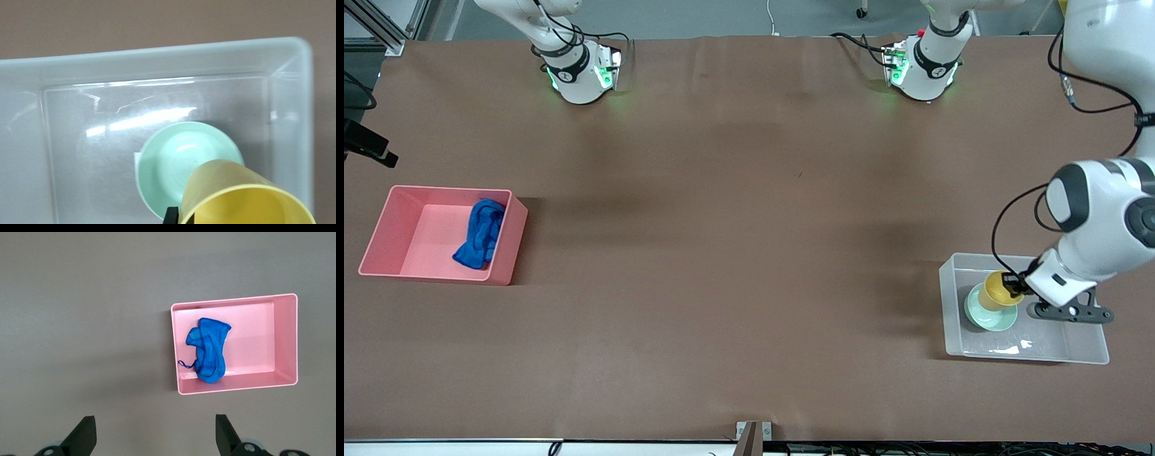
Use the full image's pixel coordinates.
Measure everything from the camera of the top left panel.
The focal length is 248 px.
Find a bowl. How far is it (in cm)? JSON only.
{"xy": [174, 167], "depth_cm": 32.1}
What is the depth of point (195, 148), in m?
0.315
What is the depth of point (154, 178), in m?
0.314
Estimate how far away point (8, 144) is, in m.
0.278
